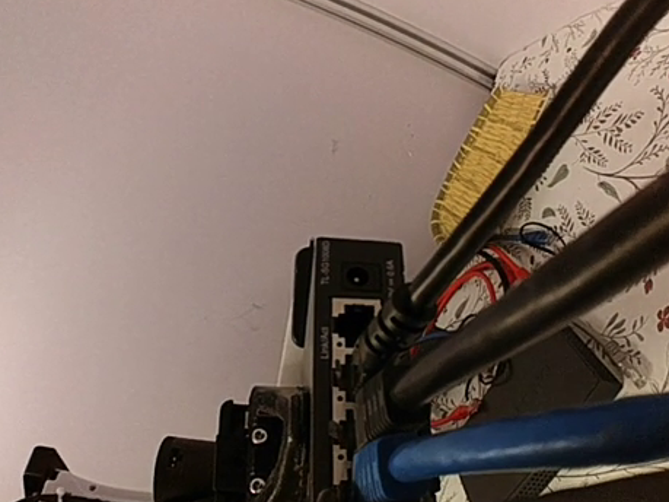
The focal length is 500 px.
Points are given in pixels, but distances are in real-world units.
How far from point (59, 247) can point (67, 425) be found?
258 mm

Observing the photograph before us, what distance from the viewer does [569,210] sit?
1.368 ft

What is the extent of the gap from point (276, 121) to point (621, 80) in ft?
1.459

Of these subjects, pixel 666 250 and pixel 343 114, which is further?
pixel 343 114

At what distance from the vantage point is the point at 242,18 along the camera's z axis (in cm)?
64.7

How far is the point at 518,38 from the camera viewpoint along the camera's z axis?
23.48 inches

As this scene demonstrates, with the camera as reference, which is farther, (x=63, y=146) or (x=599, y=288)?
(x=63, y=146)

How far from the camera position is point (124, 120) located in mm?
624

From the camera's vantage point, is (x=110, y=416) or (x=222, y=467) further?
(x=110, y=416)

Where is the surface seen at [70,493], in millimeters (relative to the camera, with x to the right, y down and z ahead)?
(-207, 185, 316)

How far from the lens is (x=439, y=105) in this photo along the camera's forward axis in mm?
716

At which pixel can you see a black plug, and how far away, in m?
(382, 326), 0.096 m

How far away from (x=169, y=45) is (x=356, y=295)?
627 mm

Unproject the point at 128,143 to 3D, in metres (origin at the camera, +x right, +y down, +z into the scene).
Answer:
(-0.281, -0.144, 0.627)

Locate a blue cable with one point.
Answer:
[586, 428]

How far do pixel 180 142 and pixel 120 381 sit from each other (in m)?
0.341

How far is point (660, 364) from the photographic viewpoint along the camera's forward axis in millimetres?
266

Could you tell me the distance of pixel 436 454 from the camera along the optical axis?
2.69 inches

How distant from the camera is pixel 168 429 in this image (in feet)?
2.167
